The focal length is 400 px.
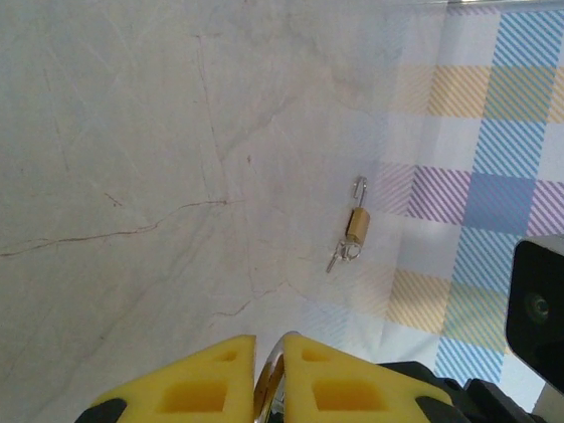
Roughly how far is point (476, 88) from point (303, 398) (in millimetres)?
706

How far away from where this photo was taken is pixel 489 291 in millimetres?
610

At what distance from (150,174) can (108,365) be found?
55 mm

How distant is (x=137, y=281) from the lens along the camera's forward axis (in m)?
0.113

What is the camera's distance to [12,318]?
0.081m

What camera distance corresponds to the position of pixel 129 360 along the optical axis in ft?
0.380

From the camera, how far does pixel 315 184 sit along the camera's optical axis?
22.9 cm

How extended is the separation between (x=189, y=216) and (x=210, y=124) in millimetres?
32

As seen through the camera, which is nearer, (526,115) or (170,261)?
(170,261)

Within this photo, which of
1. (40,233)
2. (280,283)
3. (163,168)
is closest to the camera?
(40,233)

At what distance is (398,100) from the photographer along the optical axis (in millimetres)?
397

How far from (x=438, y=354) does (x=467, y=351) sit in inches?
1.66

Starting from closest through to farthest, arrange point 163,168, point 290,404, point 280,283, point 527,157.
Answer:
point 290,404 < point 163,168 < point 280,283 < point 527,157

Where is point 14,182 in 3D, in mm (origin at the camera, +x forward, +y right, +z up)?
(77, -54, 6)

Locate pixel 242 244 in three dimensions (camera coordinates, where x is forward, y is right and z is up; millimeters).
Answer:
(166, -17, -14)

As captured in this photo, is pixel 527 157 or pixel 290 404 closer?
pixel 290 404

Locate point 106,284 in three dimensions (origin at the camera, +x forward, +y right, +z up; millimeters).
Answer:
(103, -47, -20)

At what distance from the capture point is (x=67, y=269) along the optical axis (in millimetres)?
92

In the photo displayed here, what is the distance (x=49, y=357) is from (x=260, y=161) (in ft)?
0.344

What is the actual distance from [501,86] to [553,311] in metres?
0.628

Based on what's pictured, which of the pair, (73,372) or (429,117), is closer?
(73,372)

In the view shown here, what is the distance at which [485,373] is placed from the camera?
0.599 meters

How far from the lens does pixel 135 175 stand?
106 mm
